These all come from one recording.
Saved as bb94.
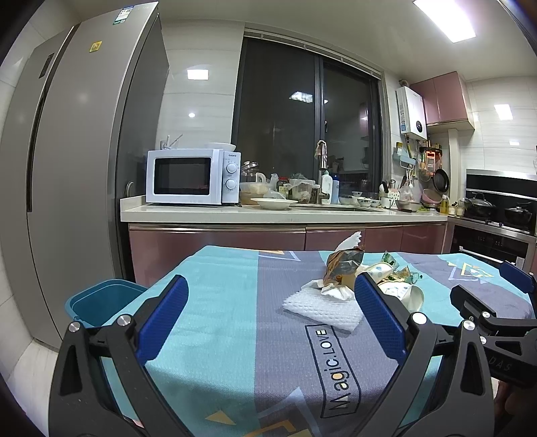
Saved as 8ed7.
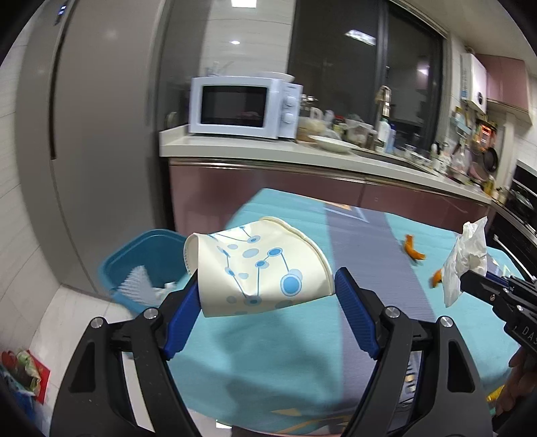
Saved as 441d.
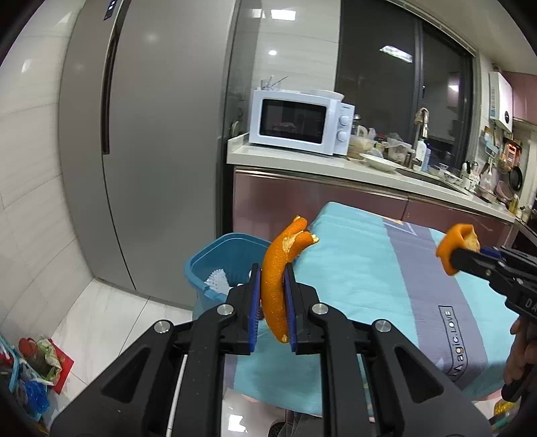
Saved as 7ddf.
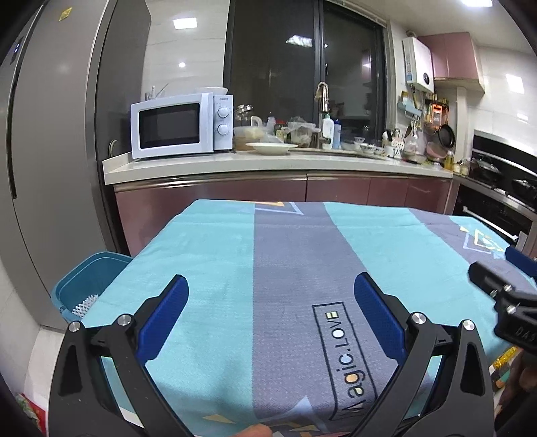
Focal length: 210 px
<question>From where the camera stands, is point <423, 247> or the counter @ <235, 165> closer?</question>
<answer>point <423, 247></answer>
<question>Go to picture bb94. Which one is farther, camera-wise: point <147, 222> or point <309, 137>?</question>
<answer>point <309, 137></answer>
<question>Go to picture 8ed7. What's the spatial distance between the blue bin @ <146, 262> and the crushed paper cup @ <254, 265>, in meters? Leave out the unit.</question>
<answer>0.432</answer>
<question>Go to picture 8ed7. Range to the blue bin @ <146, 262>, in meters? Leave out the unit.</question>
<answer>0.425</answer>
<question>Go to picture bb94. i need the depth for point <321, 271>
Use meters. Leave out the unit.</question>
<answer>0.454</answer>
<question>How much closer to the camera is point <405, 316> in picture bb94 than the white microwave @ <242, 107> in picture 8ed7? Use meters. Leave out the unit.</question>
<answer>0.675</answer>
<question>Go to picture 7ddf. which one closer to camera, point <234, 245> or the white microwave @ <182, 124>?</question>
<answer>point <234, 245></answer>
